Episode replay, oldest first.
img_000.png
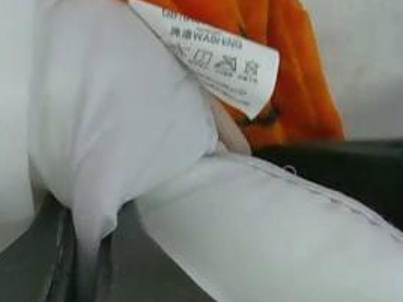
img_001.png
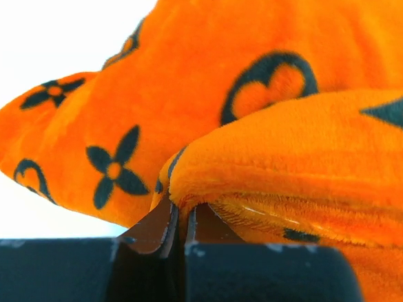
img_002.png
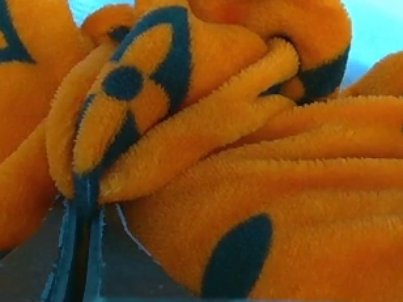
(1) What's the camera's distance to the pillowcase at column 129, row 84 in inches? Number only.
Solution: 5.2
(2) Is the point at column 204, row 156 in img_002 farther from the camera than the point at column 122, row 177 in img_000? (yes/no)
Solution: Yes.
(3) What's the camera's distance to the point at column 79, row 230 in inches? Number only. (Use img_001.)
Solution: 10.8
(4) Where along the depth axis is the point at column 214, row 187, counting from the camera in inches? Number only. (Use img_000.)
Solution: 5.5
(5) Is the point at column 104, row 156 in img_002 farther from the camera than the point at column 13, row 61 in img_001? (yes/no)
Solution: No.
